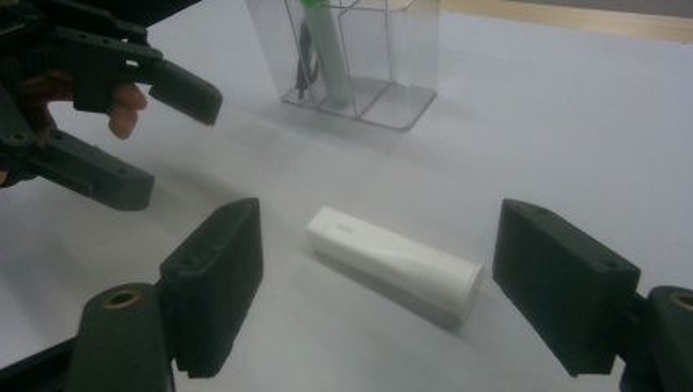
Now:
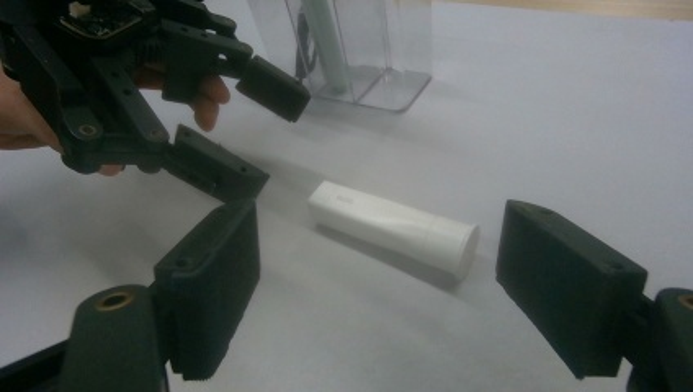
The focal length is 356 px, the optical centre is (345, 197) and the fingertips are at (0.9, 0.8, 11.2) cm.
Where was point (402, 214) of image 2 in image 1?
[405, 249]
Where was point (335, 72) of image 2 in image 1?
[337, 84]
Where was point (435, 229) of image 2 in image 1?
[440, 267]
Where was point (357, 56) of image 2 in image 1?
[360, 68]
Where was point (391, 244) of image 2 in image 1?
[392, 279]
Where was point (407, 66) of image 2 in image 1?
[412, 80]
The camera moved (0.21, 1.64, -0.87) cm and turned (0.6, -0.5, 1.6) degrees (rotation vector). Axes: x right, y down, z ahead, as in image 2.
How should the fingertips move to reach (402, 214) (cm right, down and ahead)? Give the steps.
Match in image 1: (405, 249)
Lens distortion: small
Corrected for the turn = (405, 249) rotated by (-0.6, 0.5, -1.6) degrees = (410, 251)
Shift in y = 251 - 214 = 37 px
Pixels from centre = 251 - 197 = 54 px
Depth = (focal length * move down - pixels from centre * move ahead) / shift = (356 * 1.64 - 54 * (-0.87)) / 37 = (583.84 - (-46.98)) / 37 = 630.82 / 37 = 17.0 cm
Right of the camera = (x - centre x) * depth / focal length = (402 - 345) * 17.0 / 356 = 2.7 cm
Down from the camera = (y - centre y) * depth / focal length = (214 - 197) * 17.0 / 356 = 0.8 cm
From the fingertips = (right, down, depth) - fingertips = (2.7, 0.8, 17.0) - (0.9, 0.8, 11.2) = (1.8, 0.0, 5.8) cm
If I closed now, would that point be between the fingertips? no
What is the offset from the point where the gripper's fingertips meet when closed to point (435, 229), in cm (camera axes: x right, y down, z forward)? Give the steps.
Match in image 1: (440, 267)
Lens distortion: small
Corrected for the turn = (440, 267) rotated by (-0.6, 0.5, -1.6) degrees = (446, 268)
Shift in y = 268 - 229 = 39 px
Pixels from centre = 268 - 197 = 71 px
Depth = (focal length * move down - pixels from centre * move ahead) / shift = (356 * 1.64 - 71 * (-0.87)) / 39 = (583.84 - (-61.77)) / 39 = 645.61 / 39 = 16.6 cm
Right of the camera = (x - centre x) * depth / focal length = (435 - 345) * 16.6 / 356 = 4.2 cm
Down from the camera = (y - centre y) * depth / focal length = (229 - 197) * 16.6 / 356 = 1.5 cm
From the fingertips = (right, down, depth) - fingertips = (4.2, 1.5, 16.6) - (0.9, 0.8, 11.2) = (3.3, 0.7, 5.4) cm
If I closed now, would that point be between the fingertips? no
